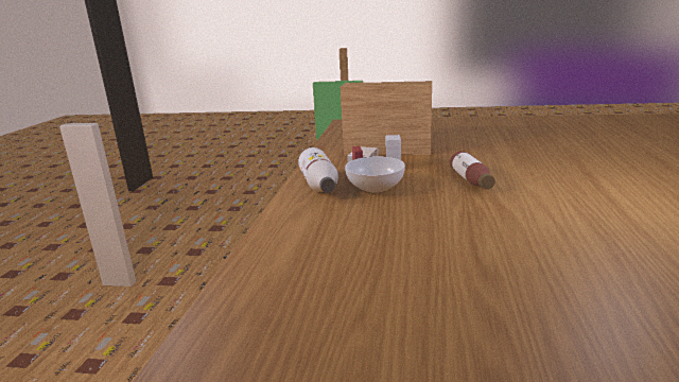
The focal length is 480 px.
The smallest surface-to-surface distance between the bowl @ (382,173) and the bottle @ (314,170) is 0.7 inches.
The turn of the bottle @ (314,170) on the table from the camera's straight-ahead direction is 12 degrees.
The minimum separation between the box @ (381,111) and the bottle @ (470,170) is 5.3 inches.
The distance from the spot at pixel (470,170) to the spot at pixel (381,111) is 12.4 inches.
